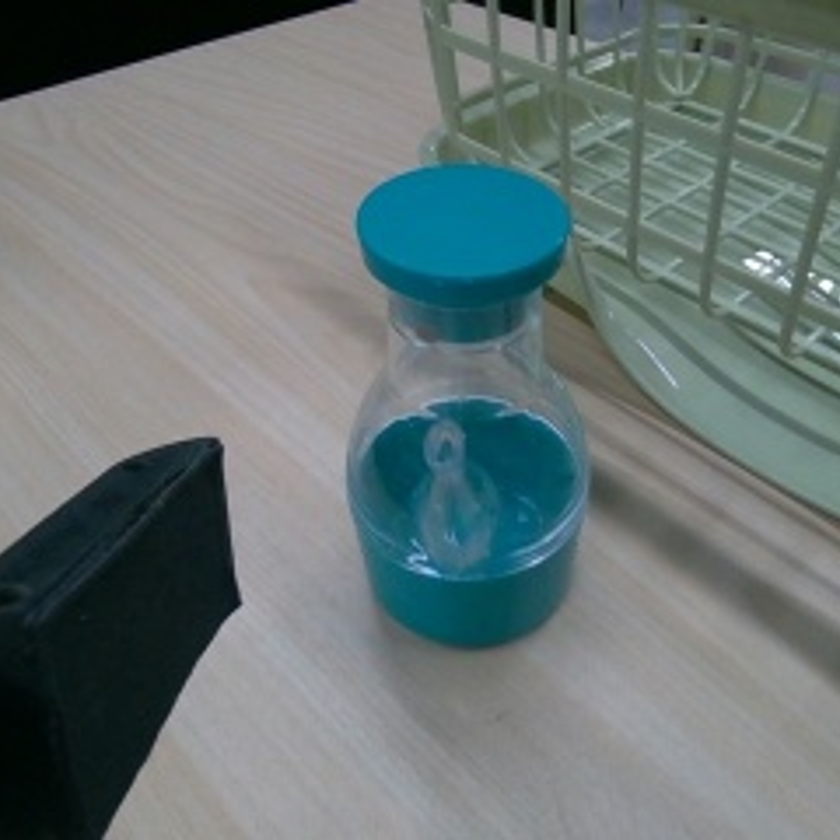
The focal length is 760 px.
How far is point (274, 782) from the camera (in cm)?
19.0
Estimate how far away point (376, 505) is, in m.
0.19
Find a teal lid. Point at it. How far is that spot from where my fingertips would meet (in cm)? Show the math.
Where the fingertips would meet: pixel (545, 478), depth ≈ 11.2 cm
Teal lid: pixel (463, 225), depth ≈ 14.9 cm
Ahead = object depth - fingertip depth = 14.9 - 11.2 = 3.7 cm
Right of the fingertips ≈ -1.3 cm
Down from the fingertips ≈ -4.7 cm
Straight-line distance = sqrt(ahead^2 + right^2 + down^2) = sqrt(3.7^2 + (-1.3)^2 + (-4.7)^2) = 6.1 cm
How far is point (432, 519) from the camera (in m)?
0.18
